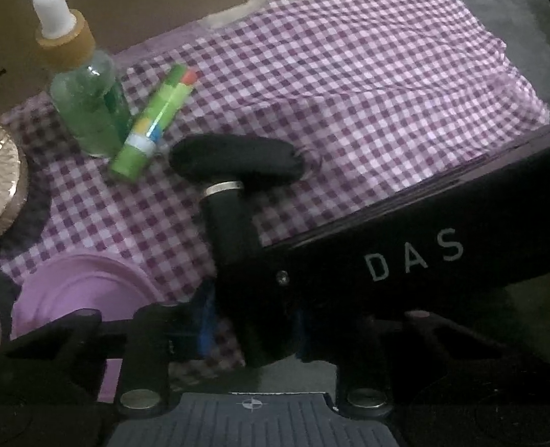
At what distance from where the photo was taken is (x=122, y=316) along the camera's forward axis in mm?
151

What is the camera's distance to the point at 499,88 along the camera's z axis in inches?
8.97

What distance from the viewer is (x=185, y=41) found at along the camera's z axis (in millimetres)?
196

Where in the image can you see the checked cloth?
[355, 92]

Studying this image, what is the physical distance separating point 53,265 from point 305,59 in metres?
0.17

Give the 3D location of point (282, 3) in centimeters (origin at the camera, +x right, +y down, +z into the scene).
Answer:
(0.7, -13.9, 21.5)

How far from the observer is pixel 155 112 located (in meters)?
0.17

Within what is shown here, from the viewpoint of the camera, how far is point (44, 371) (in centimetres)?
6.3

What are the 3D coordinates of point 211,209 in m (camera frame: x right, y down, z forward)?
(-0.025, -0.005, 0.150)

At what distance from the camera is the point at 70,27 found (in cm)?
10.1

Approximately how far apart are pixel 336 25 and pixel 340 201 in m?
0.12

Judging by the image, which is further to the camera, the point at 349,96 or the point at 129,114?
the point at 349,96

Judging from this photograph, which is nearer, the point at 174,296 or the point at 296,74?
the point at 174,296

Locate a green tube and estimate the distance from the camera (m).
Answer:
(156, 122), 0.166 m

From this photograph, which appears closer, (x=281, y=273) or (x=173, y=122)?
(x=281, y=273)

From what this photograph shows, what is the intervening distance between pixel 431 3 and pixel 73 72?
0.850 ft

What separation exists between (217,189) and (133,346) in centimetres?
8.5

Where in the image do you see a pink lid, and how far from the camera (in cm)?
(84, 296), 14.9 cm

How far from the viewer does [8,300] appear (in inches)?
5.34

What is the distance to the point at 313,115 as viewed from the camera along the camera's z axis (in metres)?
0.19

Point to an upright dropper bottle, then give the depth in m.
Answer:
(89, 107), 0.133 m
